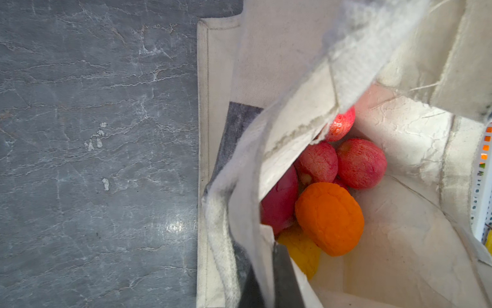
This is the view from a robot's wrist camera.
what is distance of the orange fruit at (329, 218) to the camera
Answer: 21.1 centimeters from the camera.
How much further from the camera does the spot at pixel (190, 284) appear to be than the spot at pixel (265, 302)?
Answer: That's about 26.4 centimeters.
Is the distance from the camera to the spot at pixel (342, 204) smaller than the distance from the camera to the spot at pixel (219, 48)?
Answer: Yes.
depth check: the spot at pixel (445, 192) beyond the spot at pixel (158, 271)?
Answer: No.
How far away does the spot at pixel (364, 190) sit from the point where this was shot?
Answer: That's 27.3 centimeters.
